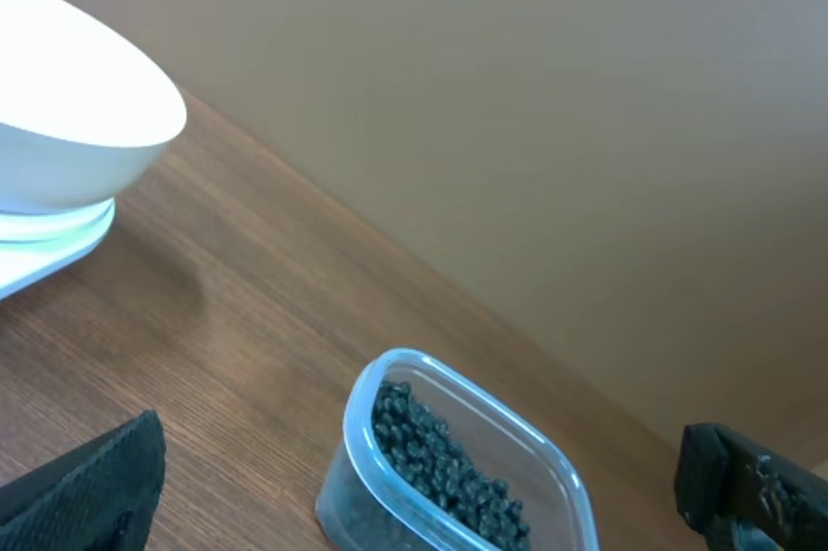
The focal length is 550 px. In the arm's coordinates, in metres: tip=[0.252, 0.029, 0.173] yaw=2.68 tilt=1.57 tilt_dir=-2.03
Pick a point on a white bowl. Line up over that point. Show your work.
White bowl: at (14, 98)
Where the gripper would land: below the picture
Offset right in the picture ≈ -0.217 m
Offset up in the picture ≈ 0.266 m
Picture right, in the arm's axes = (cos(yaw), sin(yaw)) = (cos(2.68), sin(2.68)) = (-0.895, 0.445)
Picture up, in the arm's axes = (-sin(yaw), cos(yaw)) = (-0.445, -0.895)
Move = offset right * picture right + offset up * picture up = -0.217 * (-0.895, 0.445) + 0.266 * (-0.445, -0.895) = (0.076, -0.335) m
New position = tip + move = (0.252, 0.029) + (0.076, -0.335) = (0.328, -0.306) m
Length of the move = sqrt(0.076^2 + (-0.335)^2) = 0.344 m
Lined up before the move (within 0.02 m)? 0.344 >= 0.02, so no
